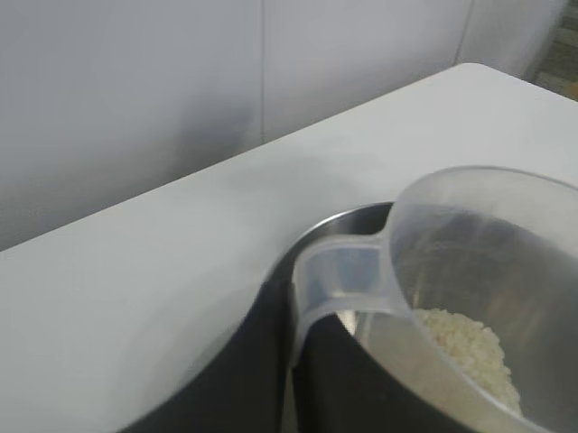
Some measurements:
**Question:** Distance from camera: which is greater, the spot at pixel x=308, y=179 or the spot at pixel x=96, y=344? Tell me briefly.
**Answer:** Farther: the spot at pixel x=308, y=179

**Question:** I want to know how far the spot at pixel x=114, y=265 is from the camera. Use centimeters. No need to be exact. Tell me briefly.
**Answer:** Roughly 40 cm from the viewpoint.

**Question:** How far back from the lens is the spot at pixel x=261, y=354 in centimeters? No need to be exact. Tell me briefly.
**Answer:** Close to 8 cm.

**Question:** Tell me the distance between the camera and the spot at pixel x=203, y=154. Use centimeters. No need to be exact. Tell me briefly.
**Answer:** It's about 60 cm away.

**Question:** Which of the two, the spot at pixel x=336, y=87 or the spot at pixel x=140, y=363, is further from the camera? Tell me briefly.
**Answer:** The spot at pixel x=336, y=87, I'd say.

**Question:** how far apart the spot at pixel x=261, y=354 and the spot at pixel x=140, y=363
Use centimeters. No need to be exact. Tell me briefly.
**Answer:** The distance is about 28 cm.

